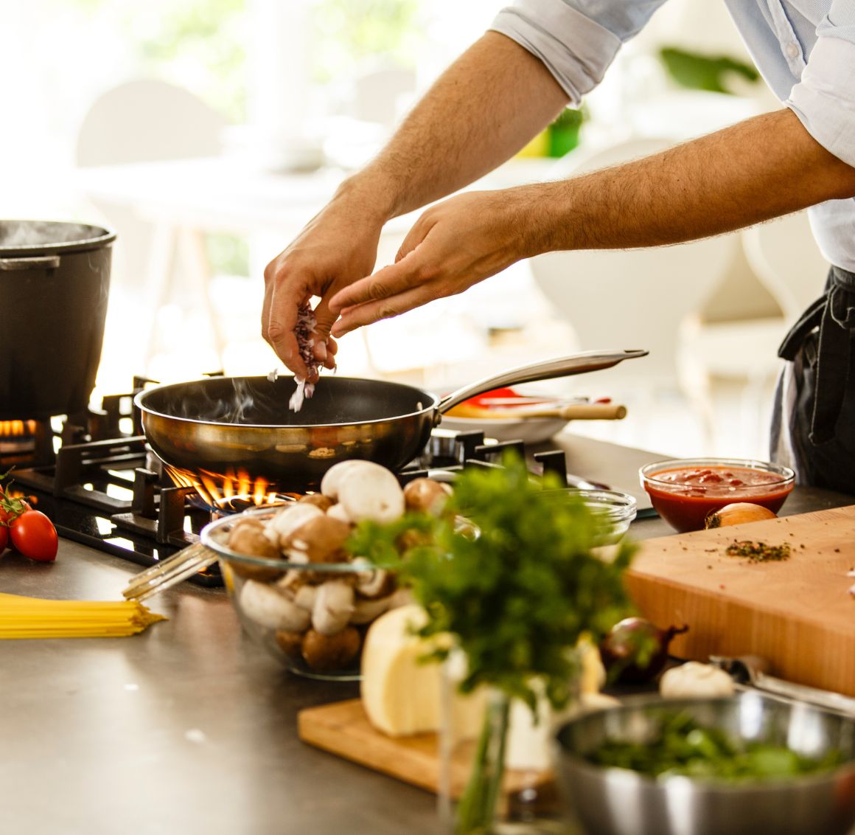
The direct distance between the fresh parsley bunch seen at (508, 577) and the stainless steel pan seen at (320, 426) works out to 2 feet.
In the real scene, the glass bowl of tomato sauce seen at (712, 487) and the glass bowl of mushrooms seen at (316, 566) are separated by 2 feet, point to point.
Relative to the camera, the wedge of cheese seen at (410, 680) sits at a depth of 5 feet.
